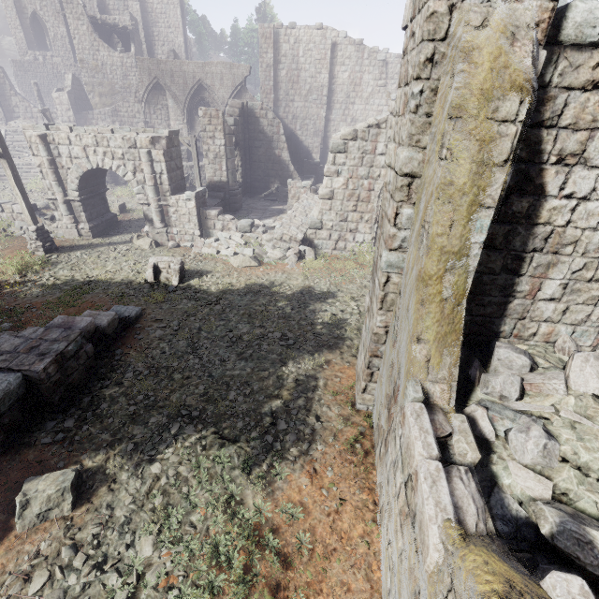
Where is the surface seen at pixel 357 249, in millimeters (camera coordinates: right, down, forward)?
(2800, -2397, 14336)

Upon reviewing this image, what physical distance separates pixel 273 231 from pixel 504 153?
12700 millimetres

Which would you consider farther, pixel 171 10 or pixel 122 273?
pixel 171 10

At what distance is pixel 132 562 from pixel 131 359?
4.59 m

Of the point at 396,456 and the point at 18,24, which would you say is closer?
the point at 396,456

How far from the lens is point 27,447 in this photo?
18.1 ft

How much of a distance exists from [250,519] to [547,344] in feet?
19.3

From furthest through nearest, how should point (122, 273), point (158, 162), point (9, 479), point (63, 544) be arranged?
point (158, 162), point (122, 273), point (9, 479), point (63, 544)

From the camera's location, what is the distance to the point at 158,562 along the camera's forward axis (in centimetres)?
411

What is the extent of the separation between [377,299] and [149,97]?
3429cm

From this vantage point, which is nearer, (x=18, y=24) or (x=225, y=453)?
(x=225, y=453)

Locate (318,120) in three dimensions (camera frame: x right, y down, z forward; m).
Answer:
(1.84, -17.17, 28.69)

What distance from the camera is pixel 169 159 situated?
1394 cm

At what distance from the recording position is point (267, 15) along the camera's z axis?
185 ft

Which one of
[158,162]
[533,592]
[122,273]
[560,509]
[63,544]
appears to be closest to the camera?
[533,592]

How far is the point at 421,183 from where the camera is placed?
4.09m

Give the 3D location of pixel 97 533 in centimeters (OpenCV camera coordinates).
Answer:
(-296, 343, 440)

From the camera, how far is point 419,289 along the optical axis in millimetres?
3885

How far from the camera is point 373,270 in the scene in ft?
19.6

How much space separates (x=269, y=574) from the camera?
4027 mm

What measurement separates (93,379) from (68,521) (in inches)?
127

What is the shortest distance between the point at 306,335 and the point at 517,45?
7.09 metres

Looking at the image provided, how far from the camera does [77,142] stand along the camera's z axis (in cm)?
1321
